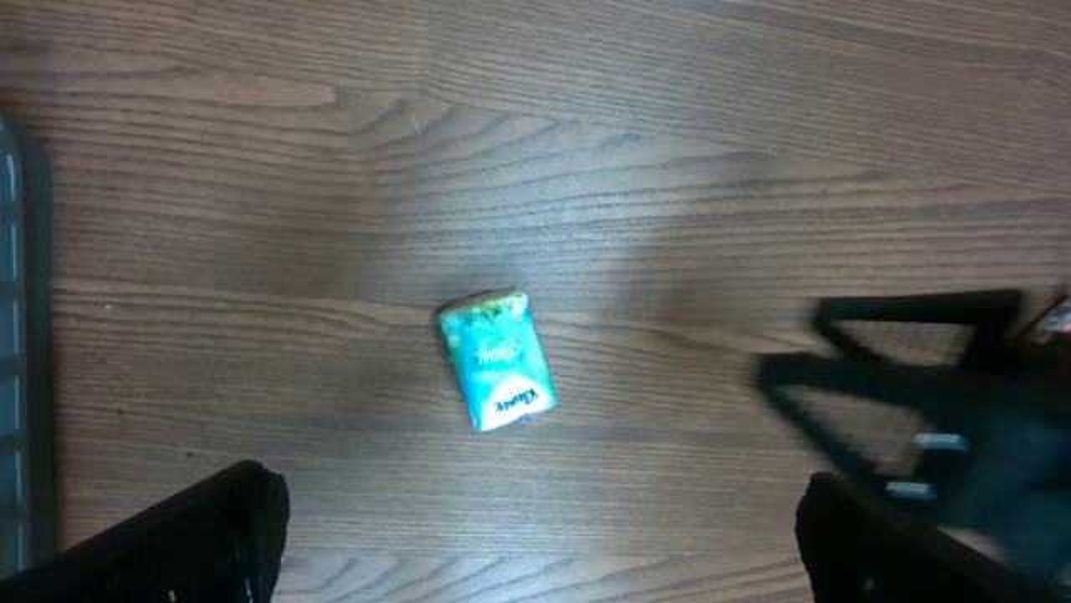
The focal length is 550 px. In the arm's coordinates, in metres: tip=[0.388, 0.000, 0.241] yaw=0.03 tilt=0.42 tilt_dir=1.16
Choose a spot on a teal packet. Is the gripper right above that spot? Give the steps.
Teal packet: pixel (486, 320)
Going straight down, the gripper lands at: (464, 334)
Error right in the picture ≈ 0.012 m
Error up in the picture ≈ 0.009 m
Picture right, in the arm's axes = (cos(yaw), sin(yaw)) = (cos(0.03), sin(0.03)) = (1.000, 0.030)
Picture up, in the arm's axes = (-sin(yaw), cos(yaw)) = (-0.030, 1.000)
Move = error right × picture right + error up × picture up = 0.012 × (1.000, 0.030) + 0.009 × (-0.030, 1.000) = (0.012, 0.009) m
Goal = tip + move = (0.388, 0.000) + (0.012, 0.009) = (0.400, 0.009) m
Length of the move = √(0.012² + 0.009²) = 0.015 m
Lined up (within 0.02 m)? 0.015 < 0.02, so yes
